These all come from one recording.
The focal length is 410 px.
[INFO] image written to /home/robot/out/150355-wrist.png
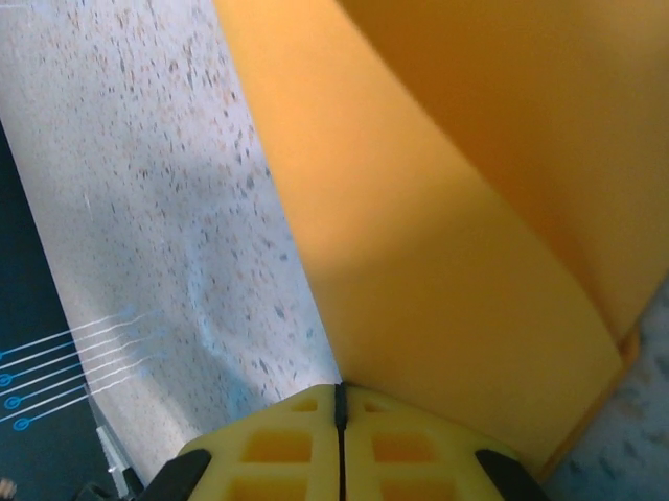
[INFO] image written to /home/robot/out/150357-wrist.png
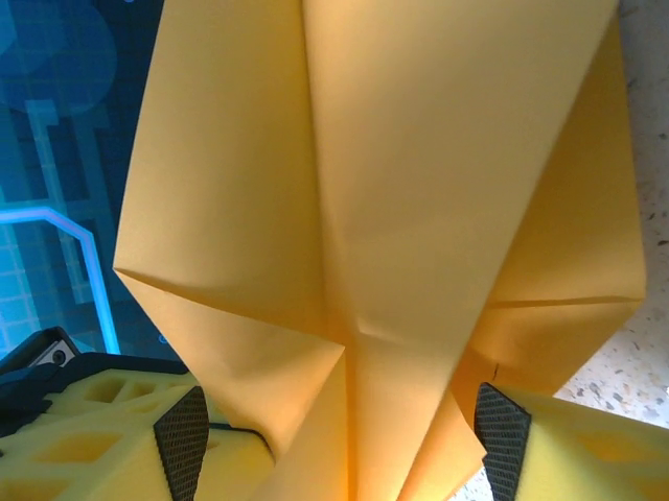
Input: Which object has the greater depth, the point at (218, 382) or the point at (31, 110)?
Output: the point at (31, 110)
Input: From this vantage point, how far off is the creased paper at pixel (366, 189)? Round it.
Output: 8 centimeters
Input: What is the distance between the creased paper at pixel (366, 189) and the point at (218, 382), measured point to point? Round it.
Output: 6 centimeters
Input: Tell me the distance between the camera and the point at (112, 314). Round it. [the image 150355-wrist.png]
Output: 29 centimeters
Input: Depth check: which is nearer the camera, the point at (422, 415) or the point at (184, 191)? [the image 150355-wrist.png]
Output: the point at (422, 415)
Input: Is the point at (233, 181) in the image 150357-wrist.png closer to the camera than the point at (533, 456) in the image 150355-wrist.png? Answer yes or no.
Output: no
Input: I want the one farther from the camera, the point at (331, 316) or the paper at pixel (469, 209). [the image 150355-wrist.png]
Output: the point at (331, 316)
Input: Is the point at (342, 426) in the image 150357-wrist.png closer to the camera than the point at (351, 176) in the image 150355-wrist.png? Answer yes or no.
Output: no
